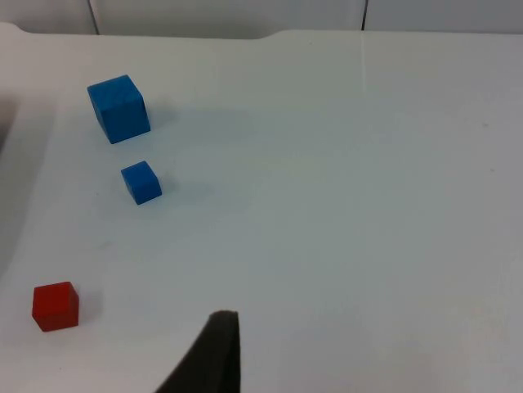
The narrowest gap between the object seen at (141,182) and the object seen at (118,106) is 70mm.
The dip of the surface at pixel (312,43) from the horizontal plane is 0 deg.
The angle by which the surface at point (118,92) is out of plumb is 89 deg.
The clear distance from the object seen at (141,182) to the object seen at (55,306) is 116mm.
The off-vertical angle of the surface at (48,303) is 87 deg.
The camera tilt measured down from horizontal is 48 deg.
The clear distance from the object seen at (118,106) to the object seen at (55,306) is 200mm.
